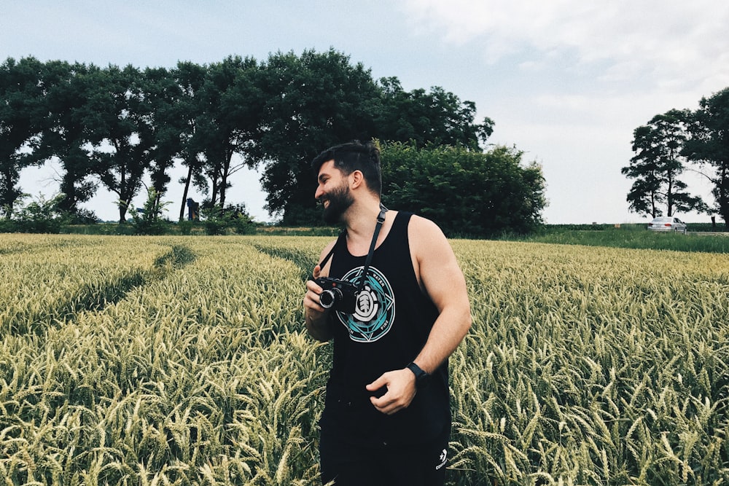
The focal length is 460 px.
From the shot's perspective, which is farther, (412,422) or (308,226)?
(308,226)

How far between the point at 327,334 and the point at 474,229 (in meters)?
23.1

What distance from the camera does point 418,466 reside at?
172 cm

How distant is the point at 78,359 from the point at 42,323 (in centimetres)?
174

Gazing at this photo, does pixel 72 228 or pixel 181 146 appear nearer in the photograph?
pixel 72 228

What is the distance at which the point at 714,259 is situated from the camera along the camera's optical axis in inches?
331

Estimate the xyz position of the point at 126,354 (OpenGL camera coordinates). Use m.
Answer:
(-1.52, -0.71, -2.91)

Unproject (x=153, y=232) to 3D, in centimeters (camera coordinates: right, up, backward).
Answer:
(-1181, 57, -2550)

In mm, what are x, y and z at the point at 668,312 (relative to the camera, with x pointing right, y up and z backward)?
(2759, -629, -4141)

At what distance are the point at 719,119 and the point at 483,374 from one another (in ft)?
162

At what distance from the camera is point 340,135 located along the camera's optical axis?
40125 mm

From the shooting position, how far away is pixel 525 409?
222cm

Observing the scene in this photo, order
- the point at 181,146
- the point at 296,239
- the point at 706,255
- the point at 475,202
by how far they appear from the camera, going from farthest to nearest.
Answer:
the point at 181,146 > the point at 475,202 > the point at 296,239 > the point at 706,255

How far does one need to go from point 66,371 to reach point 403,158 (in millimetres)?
27756

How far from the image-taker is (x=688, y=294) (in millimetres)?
4883

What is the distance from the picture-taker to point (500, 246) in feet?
42.8

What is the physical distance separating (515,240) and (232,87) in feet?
94.9

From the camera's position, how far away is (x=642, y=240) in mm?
17109

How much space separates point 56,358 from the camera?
312 cm

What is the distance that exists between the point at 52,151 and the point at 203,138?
14.3 metres

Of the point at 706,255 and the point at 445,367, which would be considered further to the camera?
the point at 706,255

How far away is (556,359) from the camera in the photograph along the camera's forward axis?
2.99 m

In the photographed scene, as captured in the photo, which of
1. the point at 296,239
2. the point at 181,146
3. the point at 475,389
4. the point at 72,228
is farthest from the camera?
the point at 181,146
